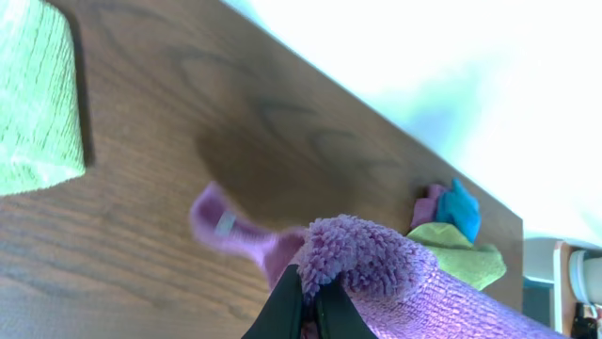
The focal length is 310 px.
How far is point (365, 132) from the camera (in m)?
0.51
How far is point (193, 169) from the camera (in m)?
0.33
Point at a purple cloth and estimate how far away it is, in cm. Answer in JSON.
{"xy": [425, 206], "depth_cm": 55.8}
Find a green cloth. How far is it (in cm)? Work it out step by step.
Pixel: (473, 263)
Endpoints: (416, 229), (501, 276)
Apparent size = sqrt((501 - 416)^2 + (276 - 229)^2) = 97 px
Real size: about 16.7 cm
Distance from the camera = focal length * real size / apparent size = 310 * 16.7 / 97 = 53.4 cm
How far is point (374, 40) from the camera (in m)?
0.42
